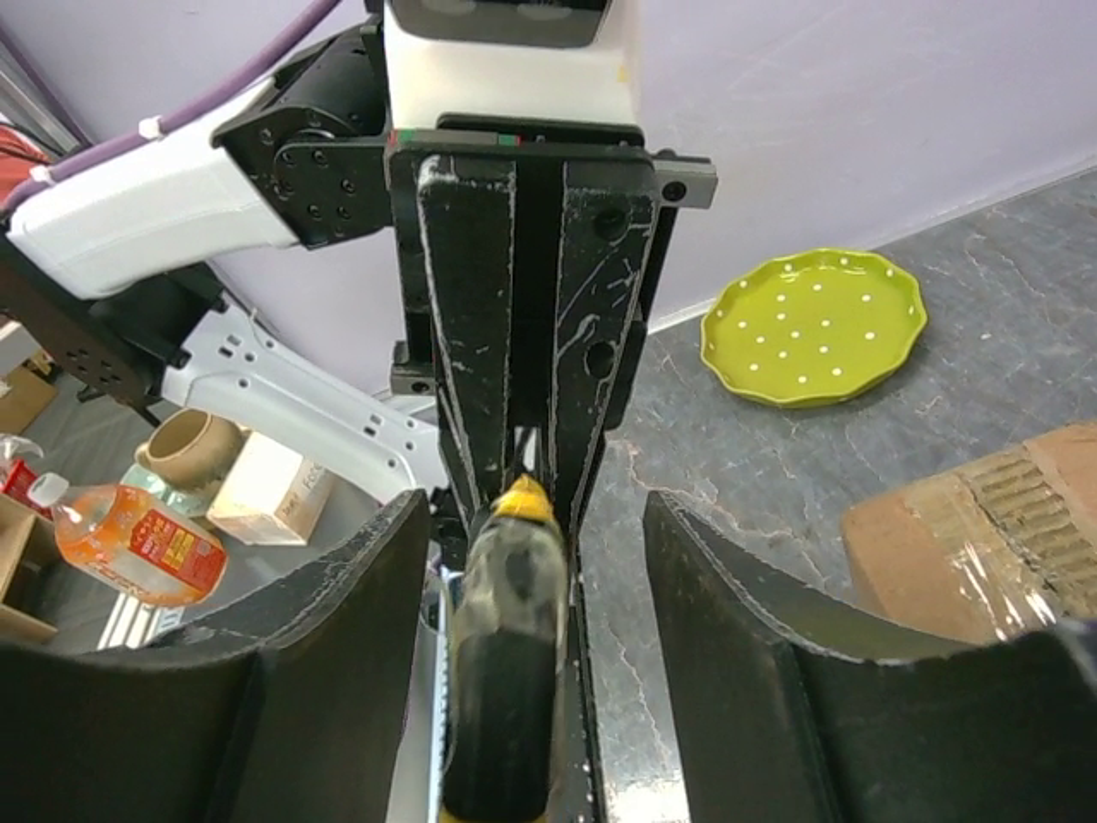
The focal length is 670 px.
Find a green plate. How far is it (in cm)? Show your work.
Pixel: (825, 321)
Opposite edges: (701, 354), (923, 304)
Size in pixels = sqrt((923 - 701)**2 + (354 - 304)**2) = 228 px
Actual size ~ 19.4 cm
Depth = focal length * actual size / size in pixels = 670 * 19.4 / 228 = 57.0 cm
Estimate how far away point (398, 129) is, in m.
0.154
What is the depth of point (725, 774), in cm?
8.5
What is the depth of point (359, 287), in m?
0.751
